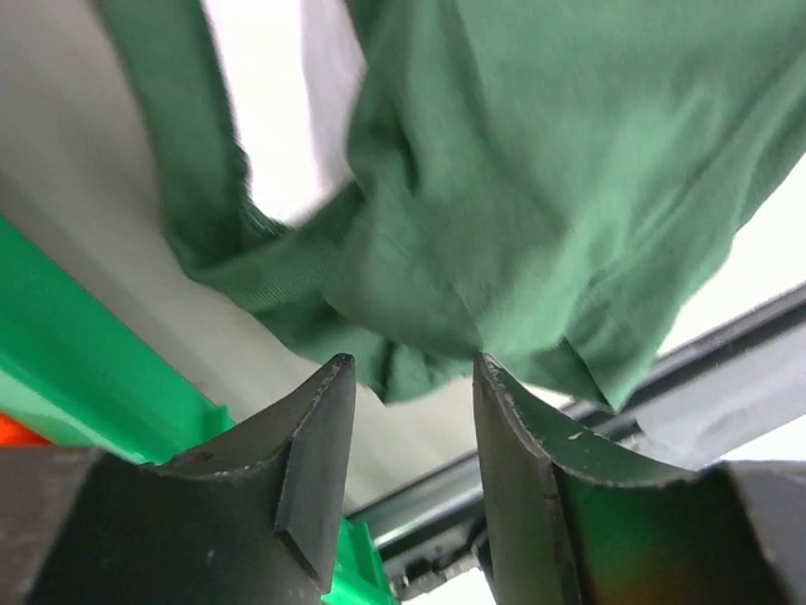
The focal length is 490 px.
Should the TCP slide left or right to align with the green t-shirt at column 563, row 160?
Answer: Right.
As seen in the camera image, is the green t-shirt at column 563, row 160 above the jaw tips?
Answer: Yes.
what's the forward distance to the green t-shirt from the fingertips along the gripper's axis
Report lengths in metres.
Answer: 0.033 m.
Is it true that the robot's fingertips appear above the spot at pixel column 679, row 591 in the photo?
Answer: Yes.
